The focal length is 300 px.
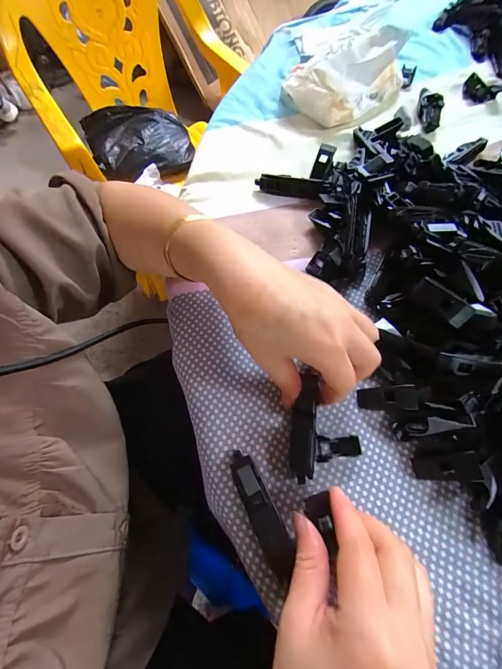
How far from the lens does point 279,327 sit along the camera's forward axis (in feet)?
0.59

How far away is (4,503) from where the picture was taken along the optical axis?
190 millimetres

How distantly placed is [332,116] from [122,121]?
2.790 feet

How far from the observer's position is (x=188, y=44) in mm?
1507

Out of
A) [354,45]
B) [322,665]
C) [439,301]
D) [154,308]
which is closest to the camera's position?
[322,665]

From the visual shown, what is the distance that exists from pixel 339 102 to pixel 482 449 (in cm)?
39.1

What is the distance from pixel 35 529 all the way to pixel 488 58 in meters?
0.75

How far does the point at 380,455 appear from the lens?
22.6 cm

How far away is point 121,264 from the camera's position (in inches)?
11.32

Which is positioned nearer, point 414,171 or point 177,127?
point 414,171

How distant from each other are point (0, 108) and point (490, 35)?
2.24 m

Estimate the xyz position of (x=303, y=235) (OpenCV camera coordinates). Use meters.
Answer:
(0.053, -0.099, 0.297)

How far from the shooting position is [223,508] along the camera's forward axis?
8.48 inches

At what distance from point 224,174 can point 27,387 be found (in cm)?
28.0

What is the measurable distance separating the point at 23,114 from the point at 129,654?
2.54 metres

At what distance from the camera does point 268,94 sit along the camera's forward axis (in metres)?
0.39

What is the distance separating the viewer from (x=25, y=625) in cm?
18.3

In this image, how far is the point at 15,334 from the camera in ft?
0.63

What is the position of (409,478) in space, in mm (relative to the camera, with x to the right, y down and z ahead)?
(116, 105, 221)

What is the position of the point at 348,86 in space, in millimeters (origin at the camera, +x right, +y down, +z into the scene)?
(121, -305, 359)

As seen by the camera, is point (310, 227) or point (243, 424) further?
point (310, 227)

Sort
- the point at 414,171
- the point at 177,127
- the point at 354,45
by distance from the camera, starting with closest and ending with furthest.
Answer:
the point at 414,171, the point at 354,45, the point at 177,127
